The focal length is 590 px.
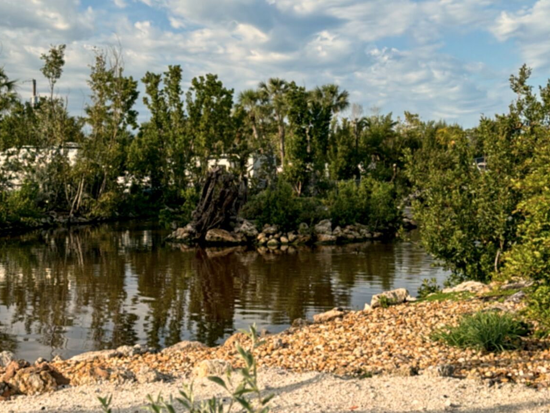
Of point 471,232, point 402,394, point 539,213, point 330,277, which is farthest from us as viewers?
point 330,277

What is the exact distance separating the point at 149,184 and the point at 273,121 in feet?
57.3

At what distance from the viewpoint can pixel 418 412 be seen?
520cm

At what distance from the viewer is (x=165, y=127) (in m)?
45.2

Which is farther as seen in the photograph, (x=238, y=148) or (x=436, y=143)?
(x=436, y=143)

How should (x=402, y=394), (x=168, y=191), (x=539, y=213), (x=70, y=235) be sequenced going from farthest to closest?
1. (x=168, y=191)
2. (x=70, y=235)
3. (x=539, y=213)
4. (x=402, y=394)

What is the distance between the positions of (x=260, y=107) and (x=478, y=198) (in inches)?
1806

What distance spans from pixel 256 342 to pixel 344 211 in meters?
26.3

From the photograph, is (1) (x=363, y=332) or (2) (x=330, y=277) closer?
(1) (x=363, y=332)

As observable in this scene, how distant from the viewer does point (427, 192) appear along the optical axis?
40.0ft

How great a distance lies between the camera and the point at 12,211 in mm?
30693

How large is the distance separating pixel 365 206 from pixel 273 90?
27653 mm

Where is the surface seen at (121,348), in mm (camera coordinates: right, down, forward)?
(-2259, 2089, 8676)

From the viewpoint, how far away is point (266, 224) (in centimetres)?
2734

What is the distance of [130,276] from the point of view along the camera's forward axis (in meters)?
17.4

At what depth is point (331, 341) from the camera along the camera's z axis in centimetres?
833

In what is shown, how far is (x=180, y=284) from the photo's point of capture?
16.1 metres

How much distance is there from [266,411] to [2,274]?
1622 cm

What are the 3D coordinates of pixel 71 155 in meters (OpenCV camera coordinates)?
(-16.77, -4.24, 48.68)

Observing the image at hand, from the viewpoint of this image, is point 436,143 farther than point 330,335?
Yes

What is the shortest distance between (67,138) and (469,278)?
38.2 m

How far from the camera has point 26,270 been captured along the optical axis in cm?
1822

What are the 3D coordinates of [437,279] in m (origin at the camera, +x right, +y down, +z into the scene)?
(4.49, 2.00, 16.43)
